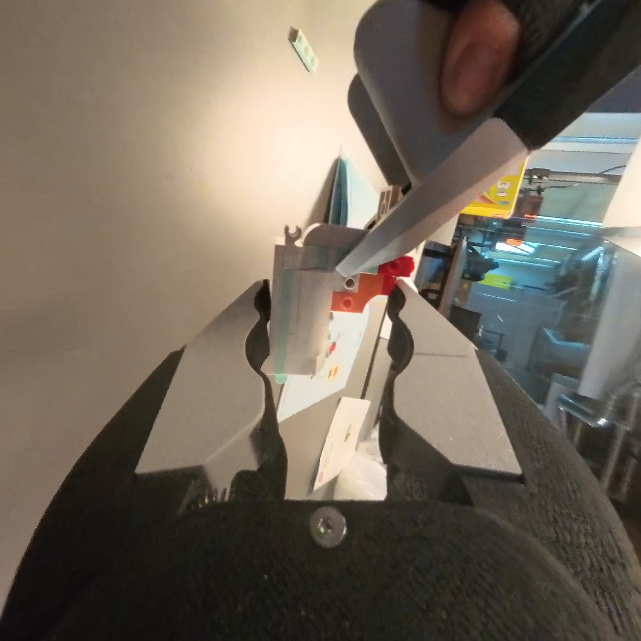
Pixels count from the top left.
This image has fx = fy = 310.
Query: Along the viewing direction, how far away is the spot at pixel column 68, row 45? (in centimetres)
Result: 9.9cm.
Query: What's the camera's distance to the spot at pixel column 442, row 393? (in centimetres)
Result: 7.8cm.
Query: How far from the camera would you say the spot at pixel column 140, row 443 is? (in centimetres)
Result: 7.0cm.
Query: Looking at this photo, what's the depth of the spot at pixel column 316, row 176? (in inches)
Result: 9.4in.
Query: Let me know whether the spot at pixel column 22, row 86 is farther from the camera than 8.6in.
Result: No.
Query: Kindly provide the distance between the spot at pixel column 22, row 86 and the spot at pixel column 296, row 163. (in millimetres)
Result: 145mm.
